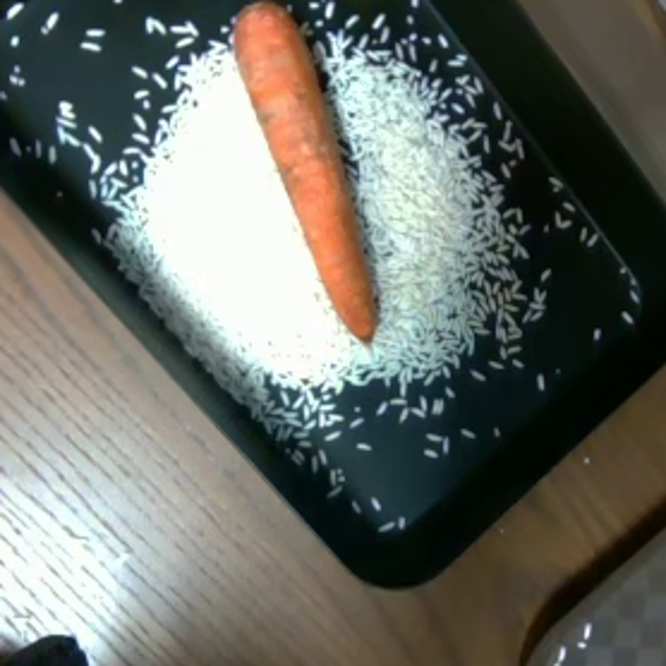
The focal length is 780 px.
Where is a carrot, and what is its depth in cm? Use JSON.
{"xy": [274, 51], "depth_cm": 28.0}
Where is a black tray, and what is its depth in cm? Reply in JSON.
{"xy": [636, 274], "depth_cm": 34.2}
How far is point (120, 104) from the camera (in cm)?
29.0
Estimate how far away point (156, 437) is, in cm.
30.2
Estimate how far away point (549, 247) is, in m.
0.334
